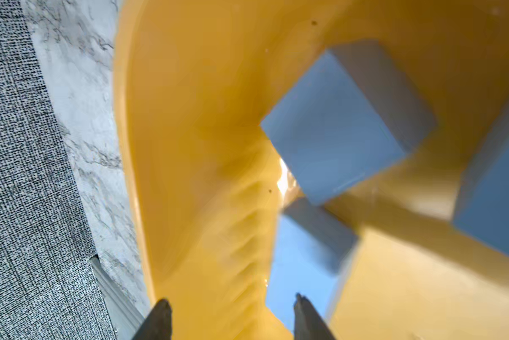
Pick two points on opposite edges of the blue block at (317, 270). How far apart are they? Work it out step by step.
True span ≈ 2.8 cm
Opposite edges: (273, 256), (343, 279)
Apparent span = sqrt((343 - 273)^2 + (279 - 256)^2) = 74 px
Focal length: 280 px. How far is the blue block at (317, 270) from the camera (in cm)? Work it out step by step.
Depth = focal length * true span / apparent span = 280 * 2.8 / 74 = 10.6 cm
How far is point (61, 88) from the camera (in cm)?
31.7
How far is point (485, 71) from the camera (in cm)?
7.1
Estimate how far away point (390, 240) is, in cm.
10.4
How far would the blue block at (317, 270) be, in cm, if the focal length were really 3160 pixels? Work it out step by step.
Depth = focal length * true span / apparent span = 3160 * 2.8 / 74 = 119.6 cm
